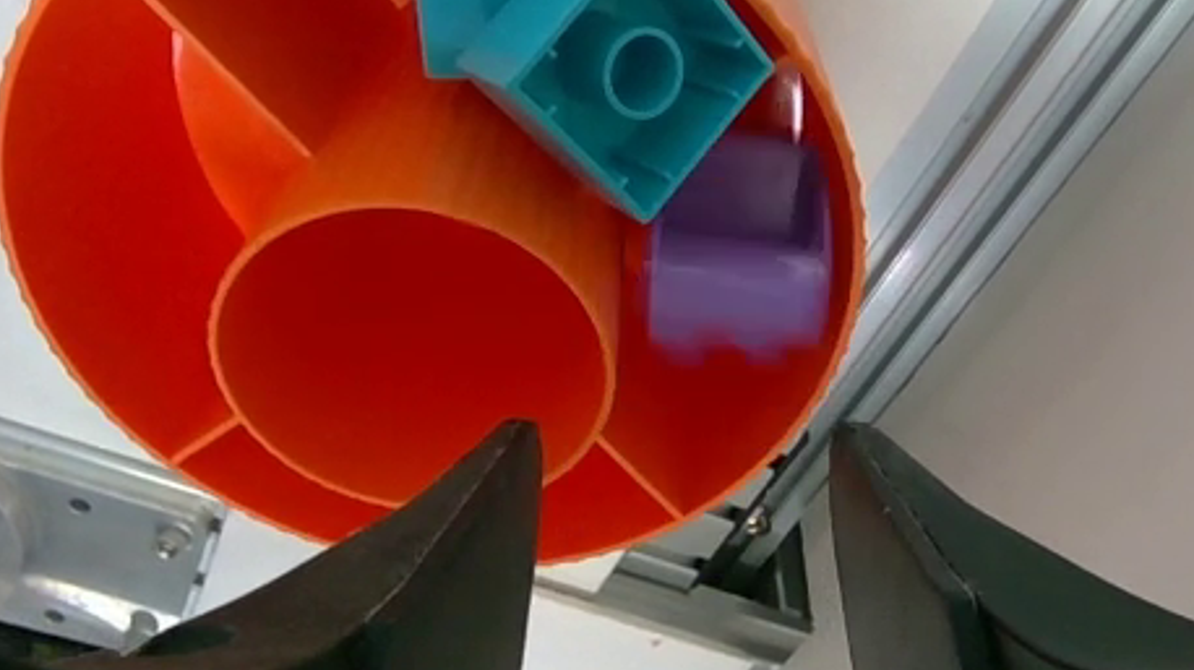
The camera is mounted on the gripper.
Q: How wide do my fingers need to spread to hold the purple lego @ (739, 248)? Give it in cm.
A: approx. 3.2 cm
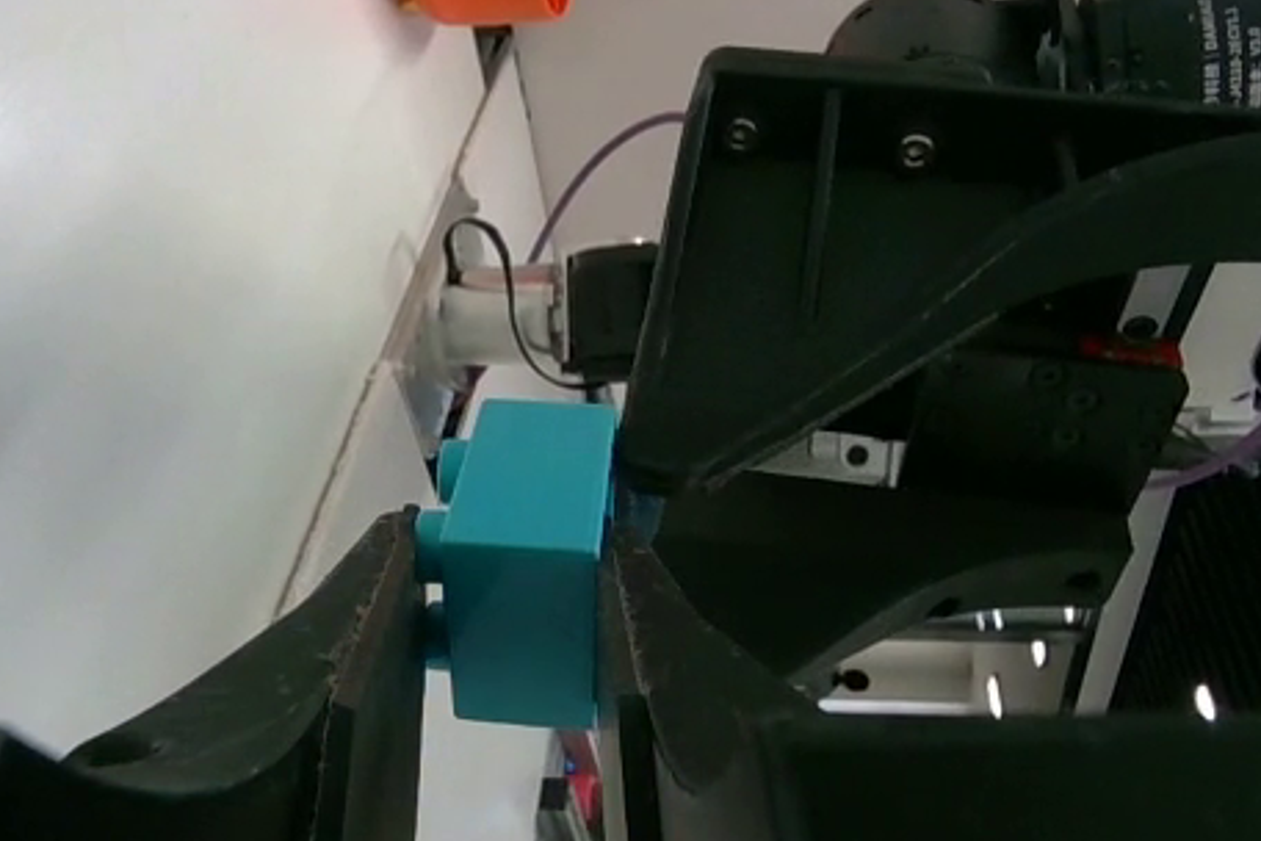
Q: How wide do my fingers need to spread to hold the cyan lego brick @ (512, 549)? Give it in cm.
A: approx. 2.1 cm
